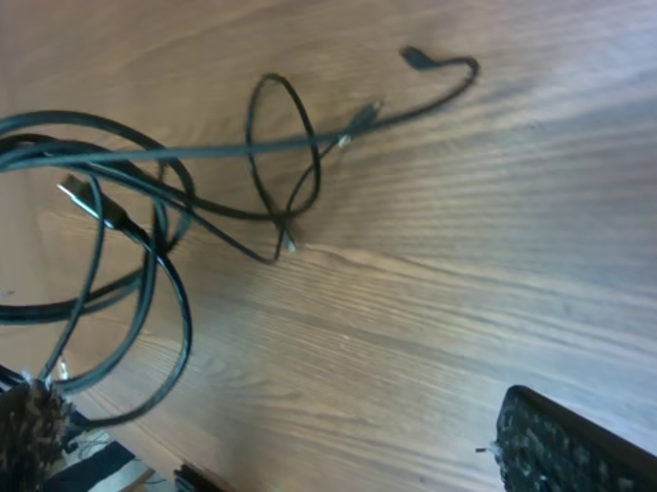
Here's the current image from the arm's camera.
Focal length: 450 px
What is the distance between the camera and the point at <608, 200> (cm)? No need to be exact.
~27 cm.
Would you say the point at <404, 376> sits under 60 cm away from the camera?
Yes.
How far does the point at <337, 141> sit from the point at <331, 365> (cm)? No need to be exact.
~21 cm.
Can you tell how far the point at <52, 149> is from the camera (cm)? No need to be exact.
~17 cm.
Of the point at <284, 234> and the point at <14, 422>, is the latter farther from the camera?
No.
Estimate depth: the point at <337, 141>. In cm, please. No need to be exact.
~37 cm.
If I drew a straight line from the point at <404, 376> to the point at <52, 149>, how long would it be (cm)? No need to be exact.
~31 cm.
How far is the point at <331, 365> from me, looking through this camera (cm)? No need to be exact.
~43 cm.
